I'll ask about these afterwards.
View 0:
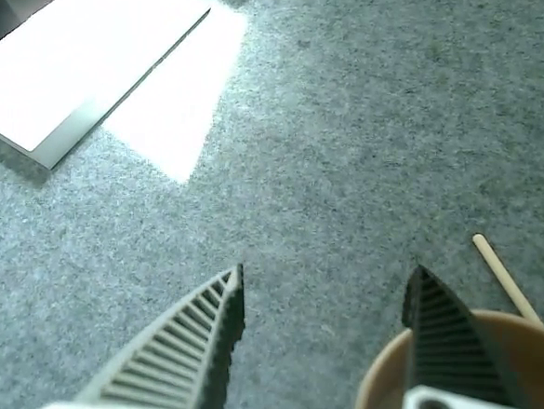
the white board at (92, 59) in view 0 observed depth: 306 millimeters
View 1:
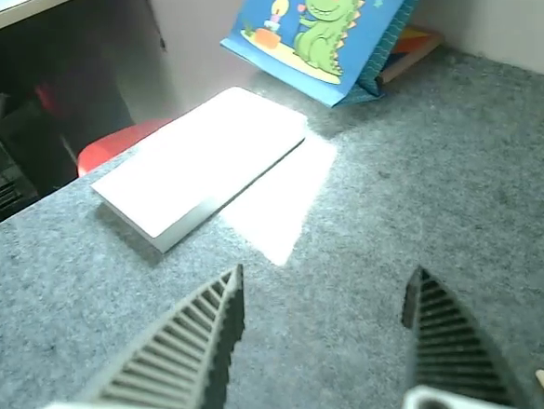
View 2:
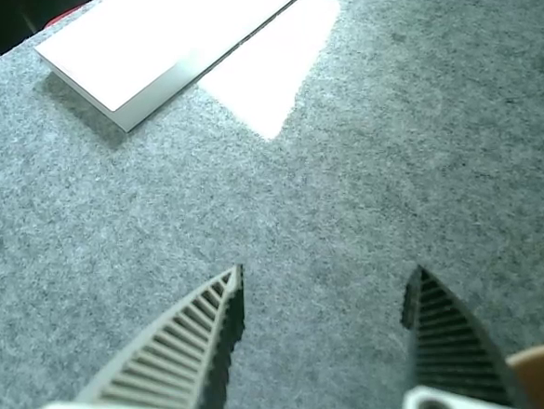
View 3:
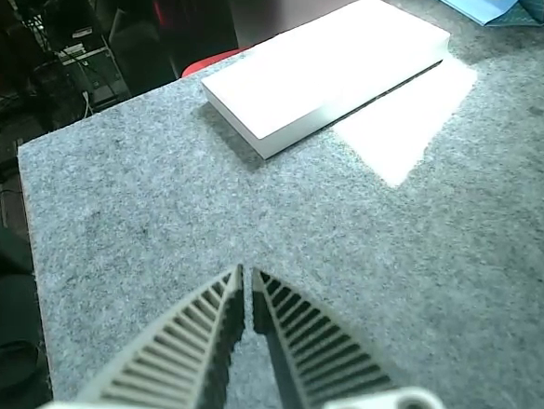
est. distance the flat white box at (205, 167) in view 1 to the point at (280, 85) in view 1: 173 millimeters
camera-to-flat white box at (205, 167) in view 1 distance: 380 millimeters
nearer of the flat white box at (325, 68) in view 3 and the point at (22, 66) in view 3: the flat white box at (325, 68) in view 3
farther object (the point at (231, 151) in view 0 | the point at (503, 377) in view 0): the point at (231, 151) in view 0
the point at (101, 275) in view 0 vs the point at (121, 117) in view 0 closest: the point at (101, 275) in view 0
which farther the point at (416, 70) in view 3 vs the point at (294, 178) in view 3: the point at (416, 70) in view 3
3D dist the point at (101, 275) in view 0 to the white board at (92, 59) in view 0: 161 millimeters
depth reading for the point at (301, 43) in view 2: 310 millimeters
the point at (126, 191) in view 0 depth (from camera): 271 millimeters
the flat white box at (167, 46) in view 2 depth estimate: 294 millimeters
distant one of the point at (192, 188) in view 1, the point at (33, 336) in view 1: the point at (192, 188) in view 1
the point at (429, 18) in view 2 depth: 306 millimeters
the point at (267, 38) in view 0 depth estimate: 325 millimeters
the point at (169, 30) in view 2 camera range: 302 millimeters
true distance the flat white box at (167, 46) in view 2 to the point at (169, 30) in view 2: 16 millimeters
